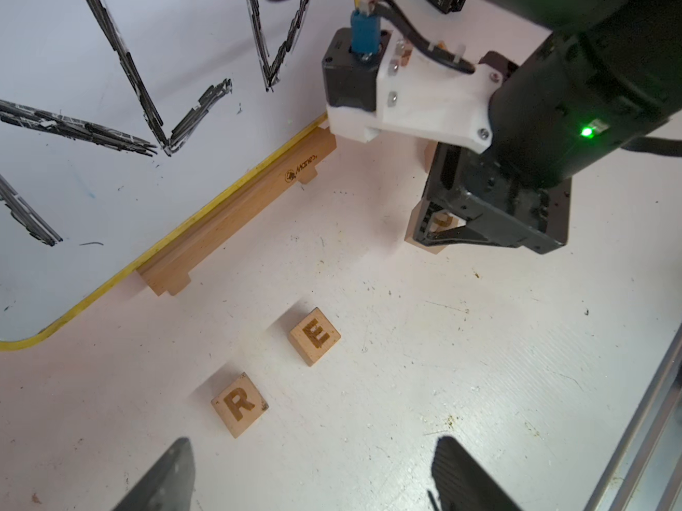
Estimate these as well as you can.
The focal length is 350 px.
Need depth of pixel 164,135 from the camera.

~21.7 centimetres

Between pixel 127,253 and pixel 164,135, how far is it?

~8.0 centimetres

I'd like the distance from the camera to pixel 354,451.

~27.2 centimetres

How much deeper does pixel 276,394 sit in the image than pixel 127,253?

~4.6 centimetres

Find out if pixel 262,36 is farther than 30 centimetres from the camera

no

